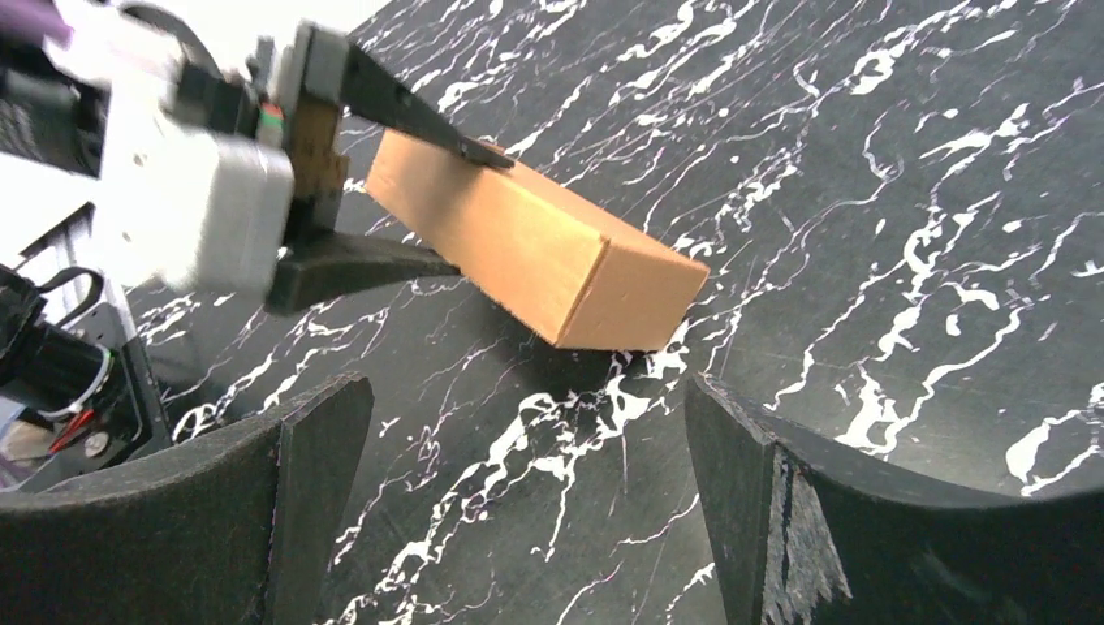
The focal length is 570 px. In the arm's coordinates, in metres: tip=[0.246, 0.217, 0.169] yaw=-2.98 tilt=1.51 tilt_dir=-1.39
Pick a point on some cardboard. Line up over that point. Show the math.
Cardboard: at (591, 283)
Spot straight below the gripper: (642, 536)
Gap right in the image ≈ 0.008 m (measured in the arm's xy plane; from this camera angle, the point appears left of the landing spot)
Gap up in the image ≈ 0.076 m
Image right, in the arm's axes = (cos(yaw), sin(yaw)) = (cos(-2.98), sin(-2.98)) = (-0.987, -0.161)
Image up, in the arm's axes = (-sin(yaw), cos(yaw)) = (0.161, -0.987)
Move = gap right · image right + gap up · image up = 0.008 · (-0.987, -0.161) + 0.076 · (0.161, -0.987) = (0.004, -0.076) m
Target = tip + move = (0.246, 0.217) + (0.004, -0.076) = (0.250, 0.141) m
Distance to move = √(0.004² + (-0.076)²) = 0.076 m
Lined up already (within 0.02 m)? 0.076 ≥ 0.02, so no
